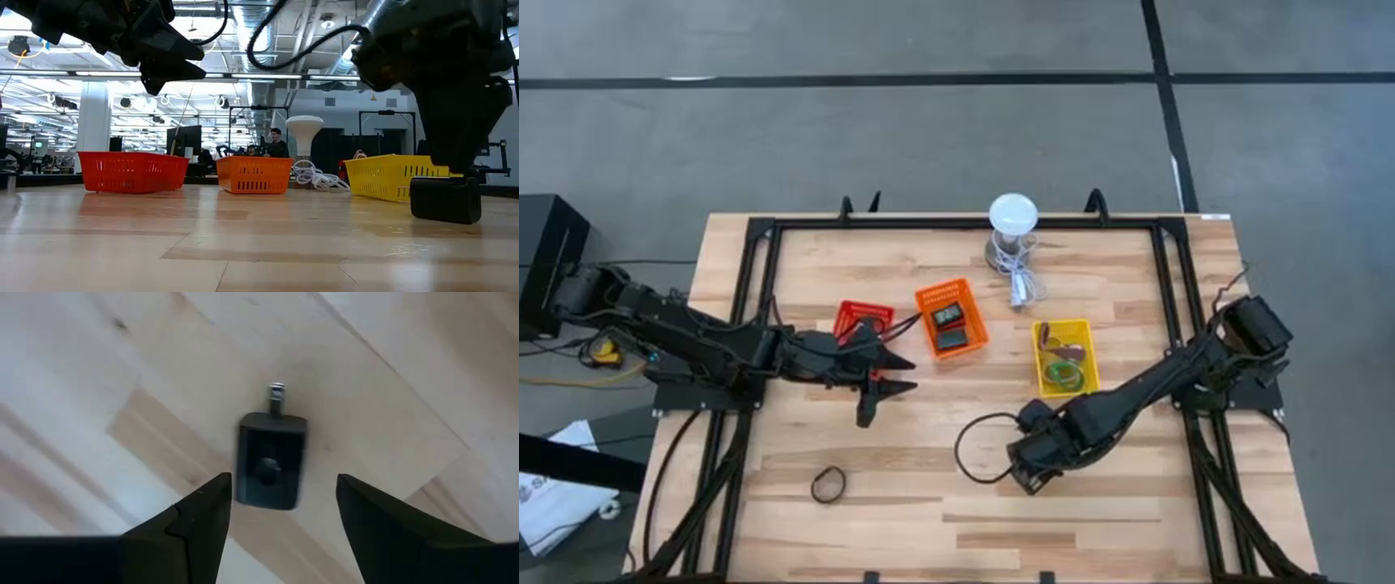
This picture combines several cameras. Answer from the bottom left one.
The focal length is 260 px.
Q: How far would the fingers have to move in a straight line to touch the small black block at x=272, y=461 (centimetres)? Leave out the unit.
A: 1.5
